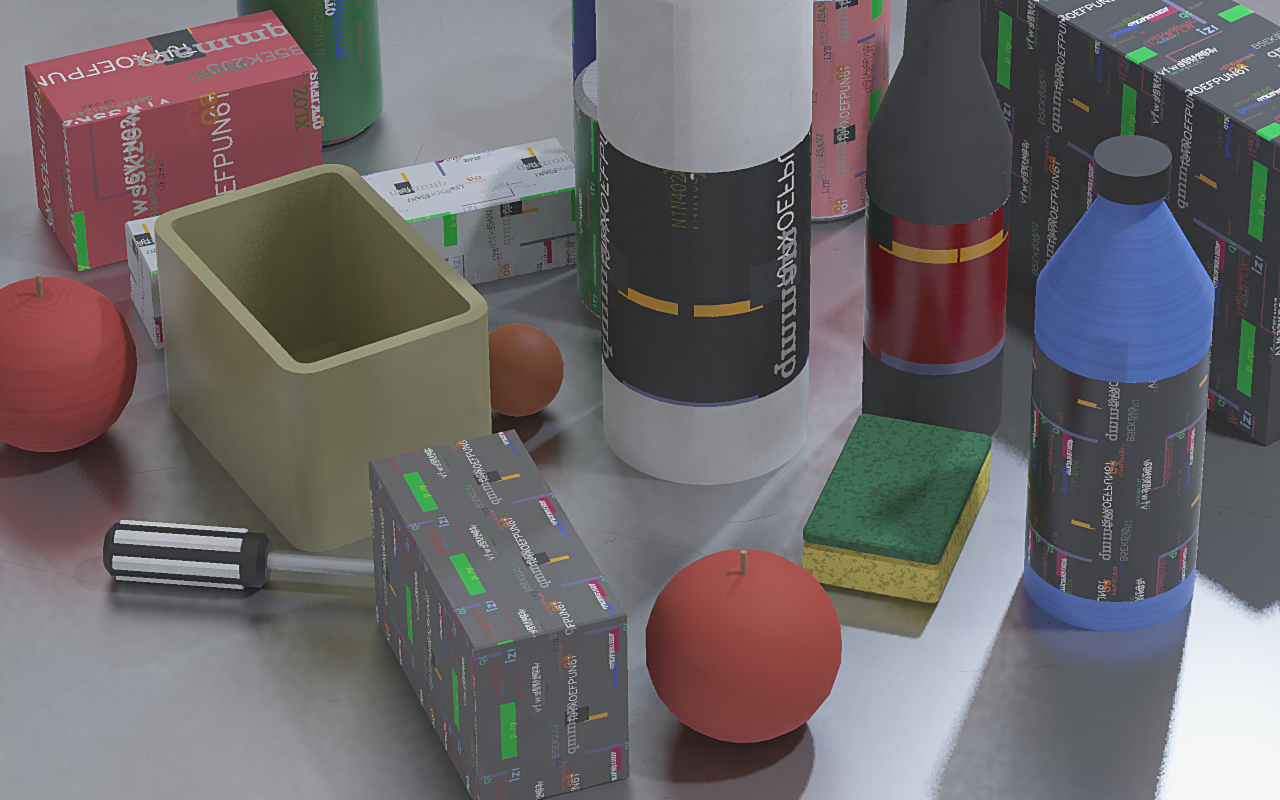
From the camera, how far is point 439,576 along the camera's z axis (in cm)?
183.0

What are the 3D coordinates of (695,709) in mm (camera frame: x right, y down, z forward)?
(21, 119, 1842)

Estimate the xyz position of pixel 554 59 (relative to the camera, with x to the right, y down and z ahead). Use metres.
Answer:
(-0.041, -0.164, 2.302)

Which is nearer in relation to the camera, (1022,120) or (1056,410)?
(1056,410)

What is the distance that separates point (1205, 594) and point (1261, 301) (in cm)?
13.4

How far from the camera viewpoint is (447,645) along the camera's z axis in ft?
6.008

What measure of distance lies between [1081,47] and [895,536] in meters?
0.241

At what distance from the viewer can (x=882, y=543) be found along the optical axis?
1935 mm

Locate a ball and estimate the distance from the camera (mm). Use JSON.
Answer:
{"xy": [523, 369], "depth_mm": 2031}

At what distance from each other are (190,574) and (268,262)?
0.568 ft

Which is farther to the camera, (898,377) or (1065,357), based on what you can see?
(898,377)

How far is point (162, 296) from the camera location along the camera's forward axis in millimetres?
2032

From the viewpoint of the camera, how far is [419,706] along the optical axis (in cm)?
189.4

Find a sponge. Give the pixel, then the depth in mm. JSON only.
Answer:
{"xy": [897, 508], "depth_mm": 1955}

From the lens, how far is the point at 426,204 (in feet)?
6.959

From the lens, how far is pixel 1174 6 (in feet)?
6.707

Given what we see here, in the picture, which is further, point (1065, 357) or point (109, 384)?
point (109, 384)

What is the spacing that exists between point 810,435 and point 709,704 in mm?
235

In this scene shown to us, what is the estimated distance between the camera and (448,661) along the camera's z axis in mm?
1835
